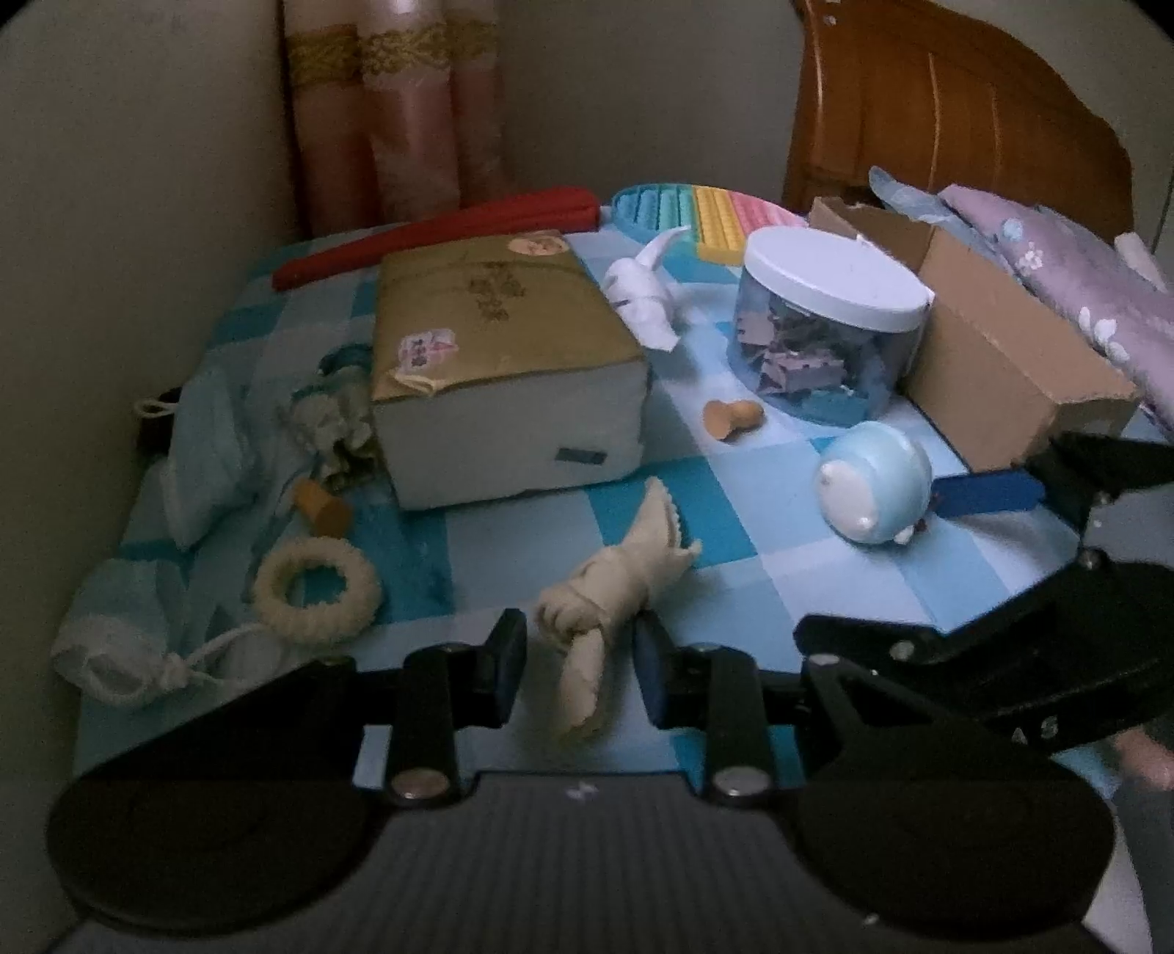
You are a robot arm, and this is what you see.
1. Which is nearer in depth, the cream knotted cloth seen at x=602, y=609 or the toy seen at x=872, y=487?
the cream knotted cloth
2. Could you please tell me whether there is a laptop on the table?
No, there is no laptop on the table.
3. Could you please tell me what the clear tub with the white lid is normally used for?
Storing small items
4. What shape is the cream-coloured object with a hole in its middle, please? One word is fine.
Ring
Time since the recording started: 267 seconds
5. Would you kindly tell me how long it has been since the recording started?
267 seconds
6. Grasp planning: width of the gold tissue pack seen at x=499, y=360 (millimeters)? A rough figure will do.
90 mm
